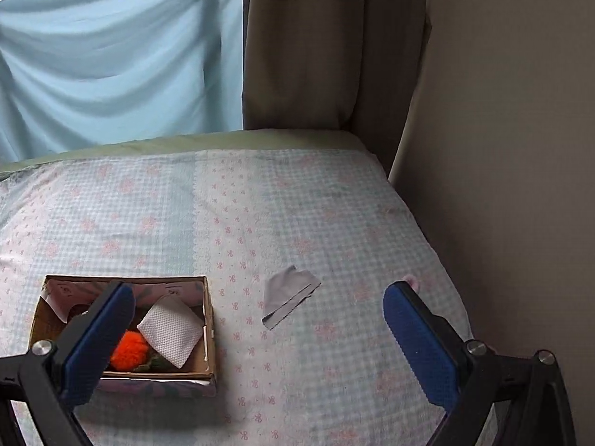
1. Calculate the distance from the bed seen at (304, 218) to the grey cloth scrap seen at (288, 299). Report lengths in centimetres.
Roughly 21 centimetres.
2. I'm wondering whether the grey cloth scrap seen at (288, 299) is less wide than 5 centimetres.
no
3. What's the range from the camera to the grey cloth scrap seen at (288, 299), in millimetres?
516 millimetres or so.
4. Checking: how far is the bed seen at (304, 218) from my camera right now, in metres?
Maybe 0.66 metres.
